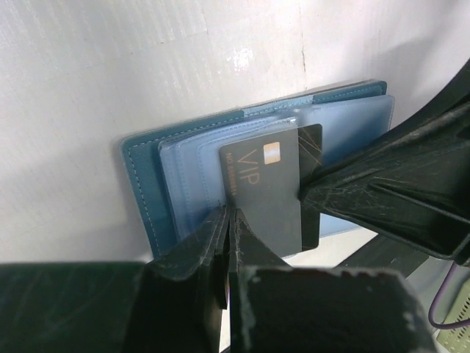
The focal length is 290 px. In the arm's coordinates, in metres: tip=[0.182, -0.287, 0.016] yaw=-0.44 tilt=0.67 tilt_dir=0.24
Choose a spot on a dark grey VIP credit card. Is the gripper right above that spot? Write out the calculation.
Dark grey VIP credit card: pixel (260, 165)
Where the gripper would land: (220, 201)
Offset right in the picture ≈ 0.019 m
Offset up in the picture ≈ 0.021 m
Picture right, in the arm's axes = (cos(yaw), sin(yaw)) = (cos(-0.44), sin(-0.44)) = (0.905, -0.426)
Picture up, in the arm's axes = (-sin(yaw), cos(yaw)) = (0.426, 0.905)
Move = offset right × picture right + offset up × picture up = 0.019 × (0.905, -0.426) + 0.021 × (0.426, 0.905) = (0.026, 0.011) m
Goal = tip + move = (0.182, -0.287) + (0.026, 0.011) = (0.208, -0.276) m
Length of the move = √(0.026² + 0.011²) = 0.028 m
Lined up (within 0.02 m)? 0.028 ≥ 0.02, so no
